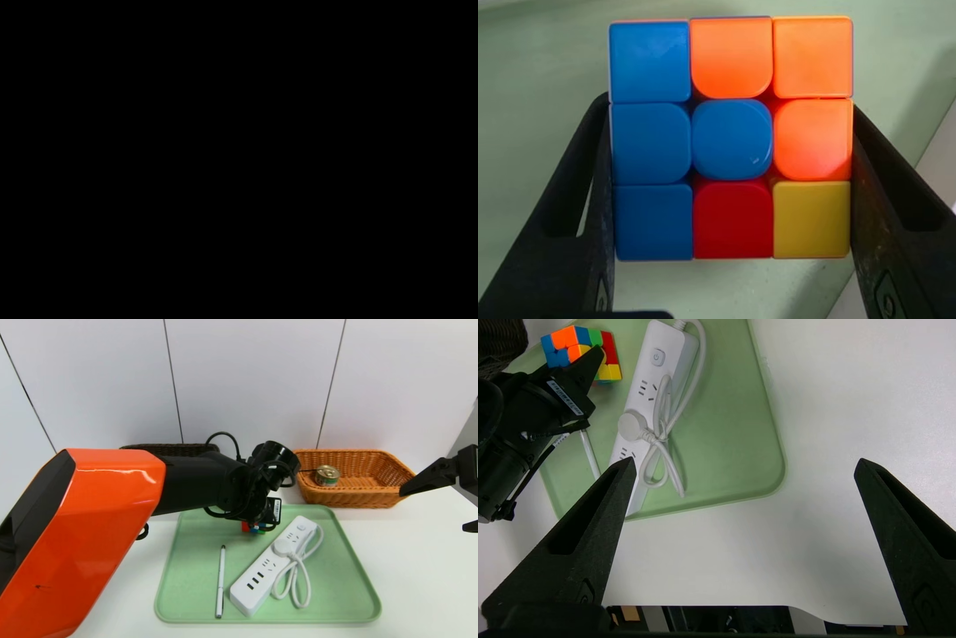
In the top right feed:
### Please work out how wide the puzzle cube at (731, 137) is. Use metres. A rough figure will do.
0.06 m

